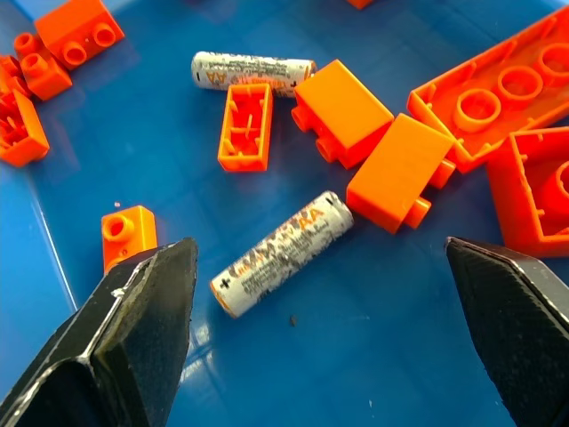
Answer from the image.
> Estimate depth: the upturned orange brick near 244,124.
0.127 m
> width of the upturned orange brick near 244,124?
0.017 m
